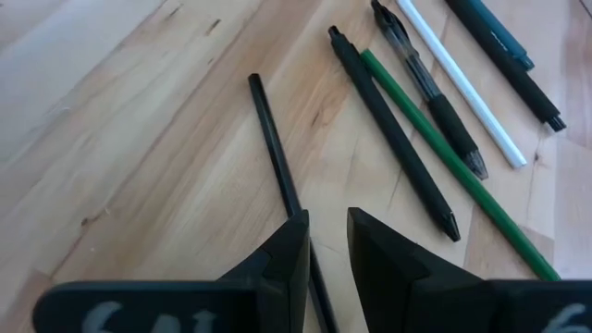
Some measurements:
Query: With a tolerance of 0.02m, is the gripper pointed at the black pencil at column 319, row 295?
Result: no
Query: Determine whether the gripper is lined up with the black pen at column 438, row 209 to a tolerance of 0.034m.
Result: no
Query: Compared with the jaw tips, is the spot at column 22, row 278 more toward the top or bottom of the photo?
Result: bottom
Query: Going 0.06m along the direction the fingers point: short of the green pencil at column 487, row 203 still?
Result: no
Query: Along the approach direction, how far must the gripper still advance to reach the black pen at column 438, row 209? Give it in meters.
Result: 0.039
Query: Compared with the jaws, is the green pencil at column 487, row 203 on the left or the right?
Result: right
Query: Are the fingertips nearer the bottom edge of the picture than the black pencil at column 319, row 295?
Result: no
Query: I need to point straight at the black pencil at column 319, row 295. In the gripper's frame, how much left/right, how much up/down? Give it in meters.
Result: 0.001 to the left; 0.041 down
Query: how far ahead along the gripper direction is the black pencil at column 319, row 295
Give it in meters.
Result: 0.008
